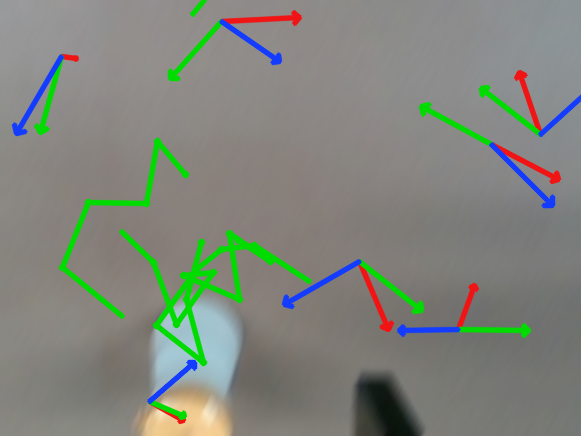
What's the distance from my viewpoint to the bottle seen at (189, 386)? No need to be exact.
447mm

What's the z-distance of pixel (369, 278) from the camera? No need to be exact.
586mm

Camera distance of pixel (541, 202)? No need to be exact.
585mm

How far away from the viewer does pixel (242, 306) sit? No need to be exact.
582mm

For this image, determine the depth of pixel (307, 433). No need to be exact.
611mm

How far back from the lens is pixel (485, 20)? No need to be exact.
549mm

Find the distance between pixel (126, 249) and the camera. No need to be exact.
563mm

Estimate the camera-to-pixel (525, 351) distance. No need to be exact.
611mm

